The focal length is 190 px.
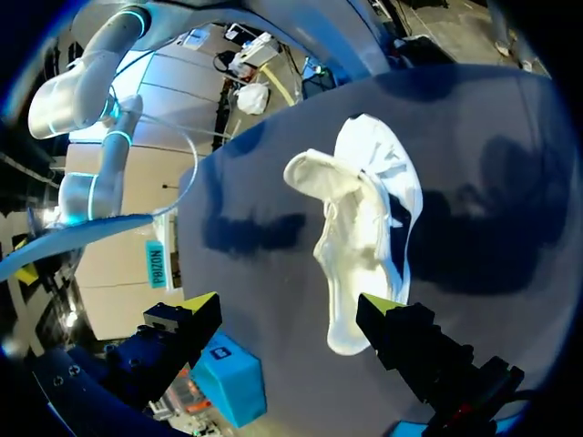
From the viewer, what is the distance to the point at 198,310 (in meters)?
0.077

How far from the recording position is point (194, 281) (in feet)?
2.411

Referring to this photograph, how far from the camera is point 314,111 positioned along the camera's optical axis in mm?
319

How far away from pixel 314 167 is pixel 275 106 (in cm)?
168.4

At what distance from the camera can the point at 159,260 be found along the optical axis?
1.419 metres

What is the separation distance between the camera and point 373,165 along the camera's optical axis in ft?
0.572

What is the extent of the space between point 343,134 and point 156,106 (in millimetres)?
2283

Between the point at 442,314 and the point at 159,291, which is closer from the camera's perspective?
the point at 442,314

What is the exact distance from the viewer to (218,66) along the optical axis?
175.7 centimetres

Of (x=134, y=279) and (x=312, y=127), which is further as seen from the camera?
(x=134, y=279)

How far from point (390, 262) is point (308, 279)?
199 mm

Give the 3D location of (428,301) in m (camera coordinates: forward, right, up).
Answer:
(0.195, 0.188, -0.107)

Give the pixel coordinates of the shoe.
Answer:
[370, 218]

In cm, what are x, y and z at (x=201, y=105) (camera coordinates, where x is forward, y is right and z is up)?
(187.4, -109.1, 146.0)

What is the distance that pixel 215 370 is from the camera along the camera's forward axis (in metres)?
0.373

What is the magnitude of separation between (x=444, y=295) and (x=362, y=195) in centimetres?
17.9

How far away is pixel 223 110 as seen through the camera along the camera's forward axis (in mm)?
2041

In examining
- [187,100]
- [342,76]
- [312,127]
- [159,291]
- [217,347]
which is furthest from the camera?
[159,291]
